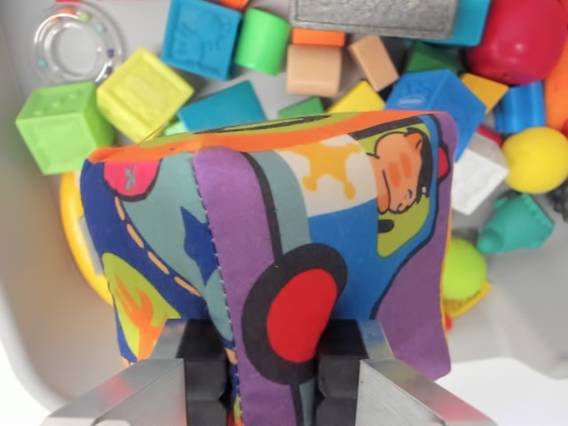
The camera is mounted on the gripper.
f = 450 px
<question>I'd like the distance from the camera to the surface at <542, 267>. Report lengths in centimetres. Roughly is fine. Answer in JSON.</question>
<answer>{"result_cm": 46}</answer>
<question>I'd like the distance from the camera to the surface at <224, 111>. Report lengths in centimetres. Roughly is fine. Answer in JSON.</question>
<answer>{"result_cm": 40}</answer>
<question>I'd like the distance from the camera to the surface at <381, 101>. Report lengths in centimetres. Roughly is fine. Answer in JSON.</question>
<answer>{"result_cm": 39}</answer>
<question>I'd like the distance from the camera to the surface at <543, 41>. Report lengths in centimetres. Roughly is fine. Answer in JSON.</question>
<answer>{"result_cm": 36}</answer>
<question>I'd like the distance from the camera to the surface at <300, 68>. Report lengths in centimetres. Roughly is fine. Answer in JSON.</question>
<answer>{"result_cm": 39}</answer>
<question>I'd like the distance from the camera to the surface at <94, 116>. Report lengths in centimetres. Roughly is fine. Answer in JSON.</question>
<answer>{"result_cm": 39}</answer>
